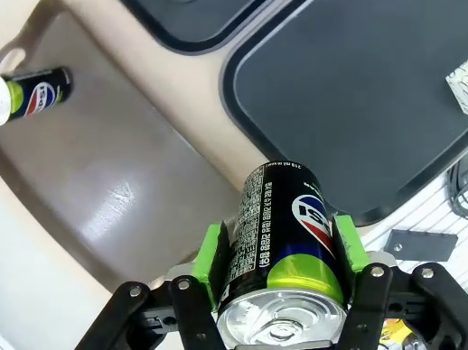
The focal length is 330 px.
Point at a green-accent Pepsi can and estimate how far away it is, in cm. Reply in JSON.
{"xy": [282, 298], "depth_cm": 9.3}
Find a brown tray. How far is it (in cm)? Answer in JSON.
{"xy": [98, 165], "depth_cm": 39.0}
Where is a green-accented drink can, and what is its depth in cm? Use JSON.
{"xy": [11, 96], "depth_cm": 24.7}
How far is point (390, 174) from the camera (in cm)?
37.4
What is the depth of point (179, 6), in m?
0.328
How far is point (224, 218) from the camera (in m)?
0.400
